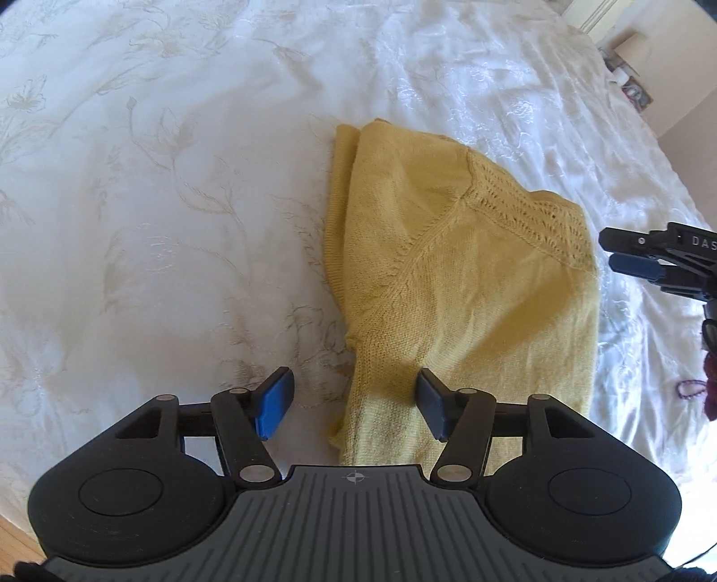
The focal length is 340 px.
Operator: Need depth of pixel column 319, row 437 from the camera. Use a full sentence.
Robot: In this image, the depth of pixel column 319, row 437 is roughly 14.9 centimeters.
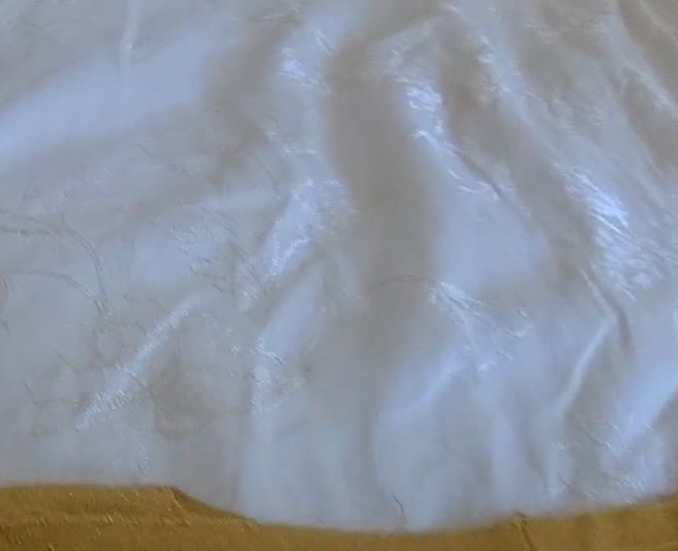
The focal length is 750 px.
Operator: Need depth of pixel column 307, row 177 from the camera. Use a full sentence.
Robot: In this image, the depth of pixel column 307, row 177 is roughly 34.1 centimeters.
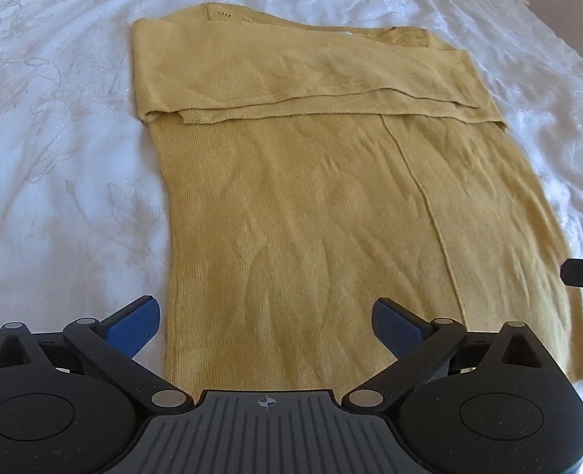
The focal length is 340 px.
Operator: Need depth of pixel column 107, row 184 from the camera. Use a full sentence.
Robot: In this image, the depth of pixel column 107, row 184 is roughly 21.4 centimeters.
